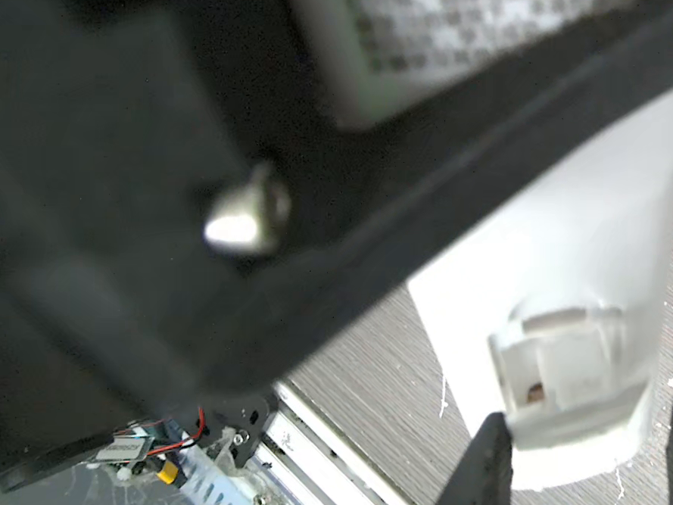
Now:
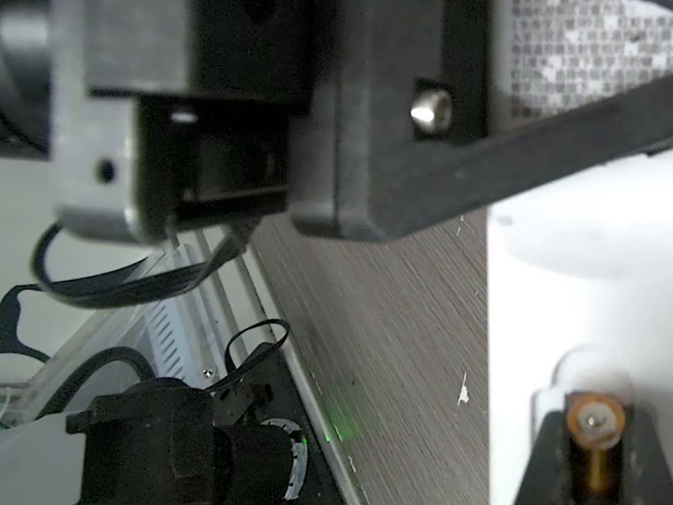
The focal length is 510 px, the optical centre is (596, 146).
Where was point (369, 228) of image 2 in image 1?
moved
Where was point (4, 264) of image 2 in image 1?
out of view
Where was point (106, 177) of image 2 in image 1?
moved
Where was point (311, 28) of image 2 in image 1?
moved
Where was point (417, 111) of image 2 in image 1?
moved
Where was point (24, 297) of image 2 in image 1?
out of view
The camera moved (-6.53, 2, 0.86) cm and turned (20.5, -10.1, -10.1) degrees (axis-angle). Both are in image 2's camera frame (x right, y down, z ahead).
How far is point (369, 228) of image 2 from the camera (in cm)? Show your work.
Match in image 1: it moved, so can't triangulate
Estimated depth ≈ 8.1 cm
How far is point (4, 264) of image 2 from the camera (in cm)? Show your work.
Match in image 1: out of view, so can't triangulate
Estimated depth ≈ 48.7 cm
